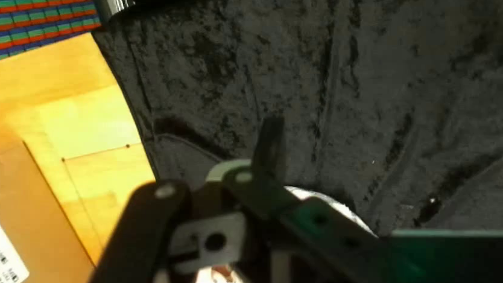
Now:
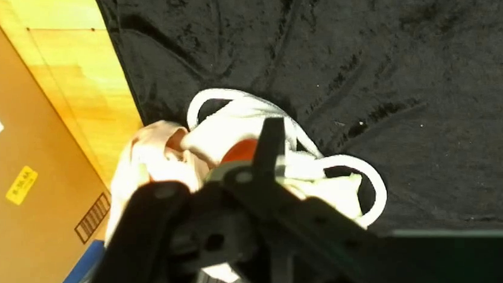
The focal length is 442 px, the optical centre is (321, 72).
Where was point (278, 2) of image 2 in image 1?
[315, 71]
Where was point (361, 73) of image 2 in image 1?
[420, 135]
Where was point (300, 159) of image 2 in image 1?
hidden
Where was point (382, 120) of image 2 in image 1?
[457, 191]
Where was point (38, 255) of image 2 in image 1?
out of view
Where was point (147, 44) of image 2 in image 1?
[183, 150]
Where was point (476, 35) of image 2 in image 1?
out of view
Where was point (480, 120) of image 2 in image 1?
out of view
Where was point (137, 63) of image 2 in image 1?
[174, 174]
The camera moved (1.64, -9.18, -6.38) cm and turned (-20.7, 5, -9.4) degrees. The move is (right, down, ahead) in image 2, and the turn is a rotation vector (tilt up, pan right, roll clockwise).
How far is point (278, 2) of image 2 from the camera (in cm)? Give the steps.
Match in image 1: (315, 71)
Lens distortion: small
Without the rotation = (315, 71) rotated by (20.7, -5, 9.4) degrees = (288, -100)
Shift in y = -100 - 2 = -102 px
Pixels from centre = -100 - 72 = -172 px
Depth = (focal length * move down - pixels from centre * move ahead) / shift = (442 * (-9.18) - (-172) * (-6.38)) / (-102) = (-4057.56 - 1097.36) / (-102) = -5154.92 / (-102) = 50.5 cm
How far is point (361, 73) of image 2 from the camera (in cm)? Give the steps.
Match in image 1: (420, 135)
Lens distortion: small
Without the rotation = (420, 135) rotated by (20.7, -5, 9.4) degrees = (382, -14)
Shift in y = -14 - 73 = -87 px
Pixels from centre = -14 - 72 = -86 px
Depth = (focal length * move down - pixels from centre * move ahead) / shift = (442 * (-9.18) - (-86) * (-6.38)) / (-87) = (-4057.56 - 548.68) / (-87) = -4606.24 / (-87) = 52.9 cm
